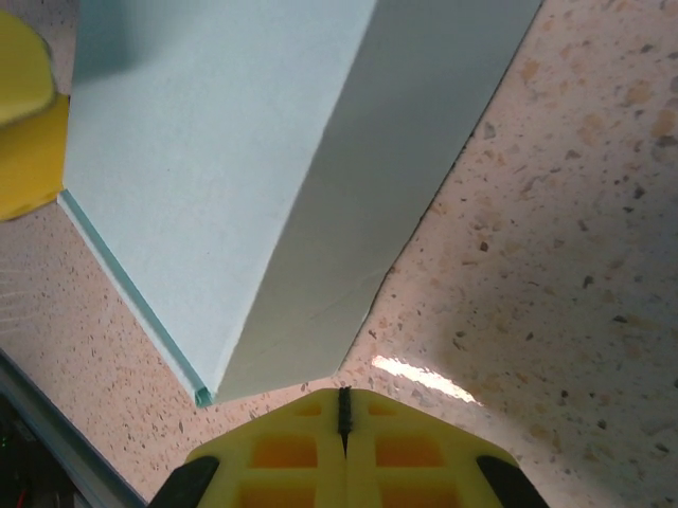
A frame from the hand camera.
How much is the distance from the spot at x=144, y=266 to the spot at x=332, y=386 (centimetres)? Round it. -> 7 cm
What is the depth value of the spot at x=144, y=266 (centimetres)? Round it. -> 11 cm
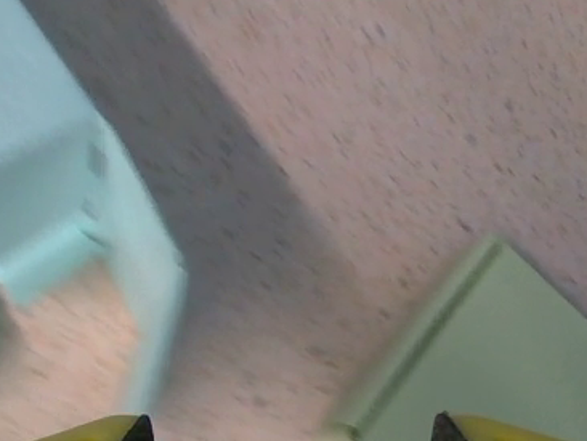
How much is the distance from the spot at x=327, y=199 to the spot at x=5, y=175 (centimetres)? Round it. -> 15 cm
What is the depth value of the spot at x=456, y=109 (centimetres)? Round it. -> 32 cm
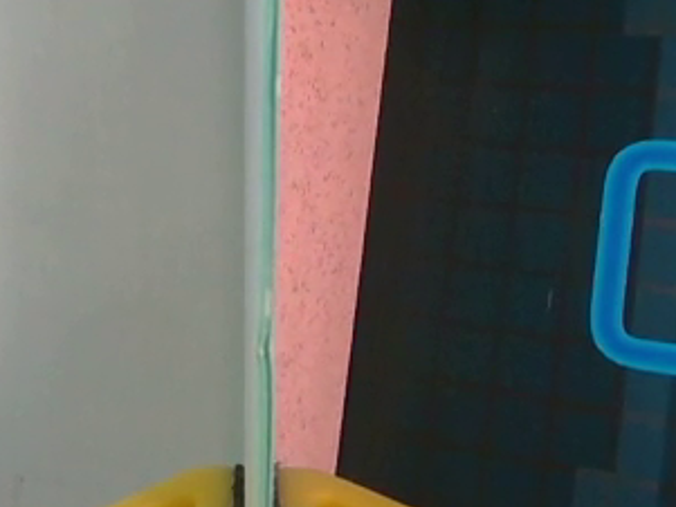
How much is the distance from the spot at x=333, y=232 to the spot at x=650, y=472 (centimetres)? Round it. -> 23 cm
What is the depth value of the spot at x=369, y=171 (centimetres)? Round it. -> 57 cm
